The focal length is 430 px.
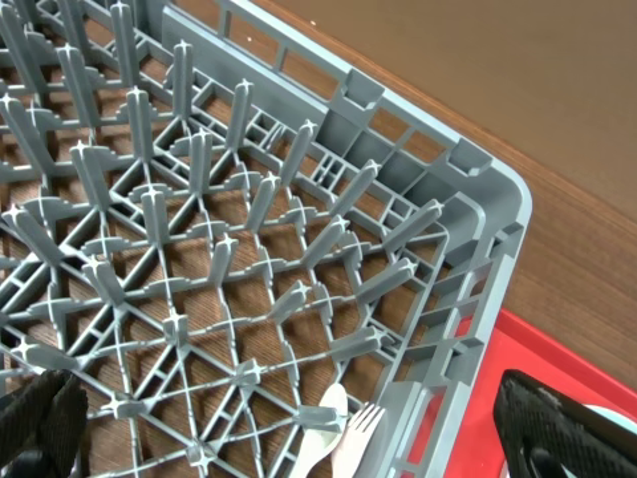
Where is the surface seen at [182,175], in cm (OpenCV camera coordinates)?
(-11.3, -5.2, 35.0)

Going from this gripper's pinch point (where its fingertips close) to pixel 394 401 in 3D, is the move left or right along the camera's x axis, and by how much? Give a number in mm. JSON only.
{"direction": "right", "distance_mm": 60}

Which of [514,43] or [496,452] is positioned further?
[514,43]

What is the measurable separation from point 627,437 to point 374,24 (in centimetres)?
44.6

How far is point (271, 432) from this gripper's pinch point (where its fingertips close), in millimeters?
230

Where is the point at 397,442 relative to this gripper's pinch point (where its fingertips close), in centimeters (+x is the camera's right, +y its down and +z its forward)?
(5.6, 9.3, 17.6)

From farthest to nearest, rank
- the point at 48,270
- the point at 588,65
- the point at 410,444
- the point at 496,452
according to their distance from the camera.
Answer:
the point at 588,65, the point at 496,452, the point at 48,270, the point at 410,444

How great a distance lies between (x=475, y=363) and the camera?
25.7cm

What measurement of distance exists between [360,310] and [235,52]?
0.23m

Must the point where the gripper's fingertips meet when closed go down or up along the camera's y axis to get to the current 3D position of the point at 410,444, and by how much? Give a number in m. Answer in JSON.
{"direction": "down", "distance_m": 0.090}

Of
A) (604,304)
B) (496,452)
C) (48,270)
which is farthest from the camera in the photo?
(604,304)

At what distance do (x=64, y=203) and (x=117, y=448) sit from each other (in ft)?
0.56

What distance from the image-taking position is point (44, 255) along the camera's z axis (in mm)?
266

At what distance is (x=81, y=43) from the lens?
1.101 ft

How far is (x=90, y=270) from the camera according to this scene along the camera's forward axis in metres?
0.23

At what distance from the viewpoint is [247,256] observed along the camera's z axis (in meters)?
0.34

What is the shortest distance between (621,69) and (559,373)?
0.26 metres

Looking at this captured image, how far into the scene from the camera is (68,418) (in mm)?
86

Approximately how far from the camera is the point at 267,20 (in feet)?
1.05

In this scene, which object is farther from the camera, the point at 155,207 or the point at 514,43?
the point at 514,43

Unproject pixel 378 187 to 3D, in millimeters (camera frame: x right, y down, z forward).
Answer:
(52, -44, 379)

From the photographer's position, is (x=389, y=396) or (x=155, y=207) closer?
(x=155, y=207)

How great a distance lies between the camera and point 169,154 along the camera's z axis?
341mm

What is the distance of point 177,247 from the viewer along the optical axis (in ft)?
1.08

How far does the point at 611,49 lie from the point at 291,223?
0.986 ft

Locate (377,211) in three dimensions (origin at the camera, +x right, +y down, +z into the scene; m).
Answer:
(0.051, -0.024, 0.384)

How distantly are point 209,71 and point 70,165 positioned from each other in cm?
14.4
